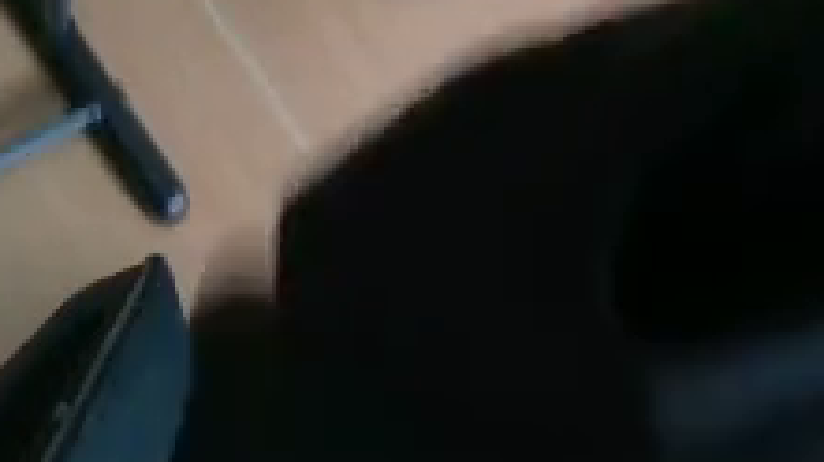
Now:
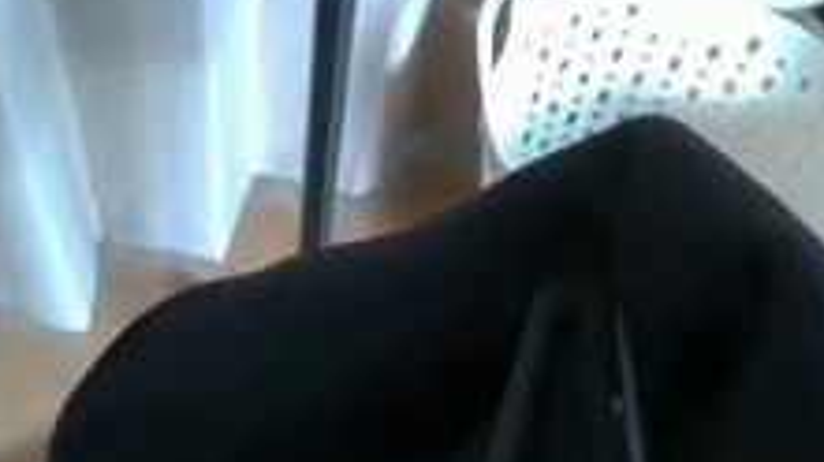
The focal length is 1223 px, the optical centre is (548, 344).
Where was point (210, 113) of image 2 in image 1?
out of view
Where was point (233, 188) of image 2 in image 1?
out of view
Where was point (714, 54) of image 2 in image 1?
out of view
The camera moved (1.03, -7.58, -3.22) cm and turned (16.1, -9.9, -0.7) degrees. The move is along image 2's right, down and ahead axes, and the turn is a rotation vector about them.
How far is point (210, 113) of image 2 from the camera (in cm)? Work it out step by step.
Same point in image 1: out of view, so can't triangulate
Depth ≈ 114.2 cm
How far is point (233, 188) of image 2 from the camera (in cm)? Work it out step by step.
Same point in image 1: out of view, so can't triangulate
Depth ≈ 130.4 cm
